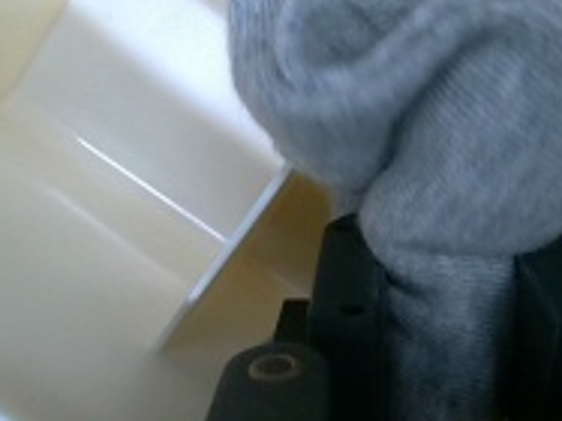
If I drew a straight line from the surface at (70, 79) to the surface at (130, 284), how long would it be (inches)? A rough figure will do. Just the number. 2
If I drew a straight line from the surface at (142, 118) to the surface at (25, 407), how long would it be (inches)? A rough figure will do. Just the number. 3
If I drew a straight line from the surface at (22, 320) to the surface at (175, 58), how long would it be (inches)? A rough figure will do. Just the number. 3
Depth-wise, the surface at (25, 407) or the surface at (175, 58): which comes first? surface at (25, 407)
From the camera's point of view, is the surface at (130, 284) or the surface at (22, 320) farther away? surface at (130, 284)
